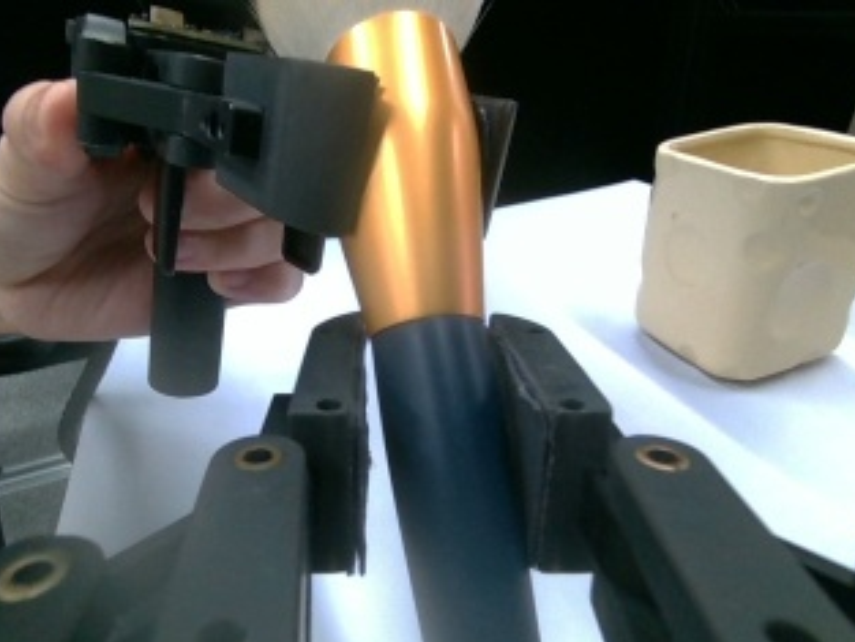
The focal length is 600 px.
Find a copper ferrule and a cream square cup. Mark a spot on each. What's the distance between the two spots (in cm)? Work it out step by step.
Copper ferrule: pixel (413, 241), depth ≈ 8.4 cm
Cream square cup: pixel (774, 192), depth ≈ 24.6 cm
Gap in the image plane ≈ 16.7 cm
Depth gap = 24.6 - 8.4 = 16.2 cm
Total distance = √(gap in the image plane² + depth gap²) = √(16.7² + 16.2²) = 23.3 cm
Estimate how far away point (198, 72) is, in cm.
11.5
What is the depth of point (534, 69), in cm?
83.0
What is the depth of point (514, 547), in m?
0.079
